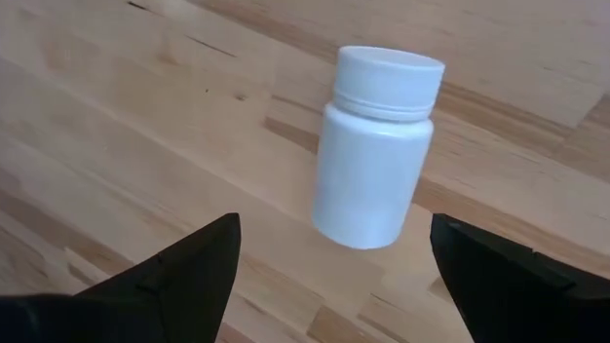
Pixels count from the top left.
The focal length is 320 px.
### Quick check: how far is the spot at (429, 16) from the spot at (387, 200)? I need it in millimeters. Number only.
69

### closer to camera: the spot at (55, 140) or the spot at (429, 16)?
spot at (429, 16)

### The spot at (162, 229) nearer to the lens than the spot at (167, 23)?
no

